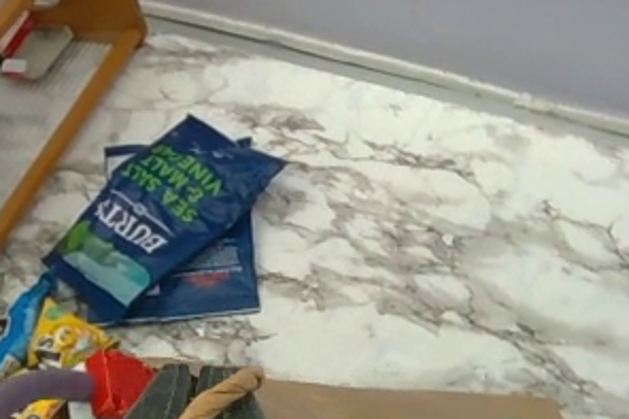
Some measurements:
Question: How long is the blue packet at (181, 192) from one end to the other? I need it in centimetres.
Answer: 17.9 cm end to end.

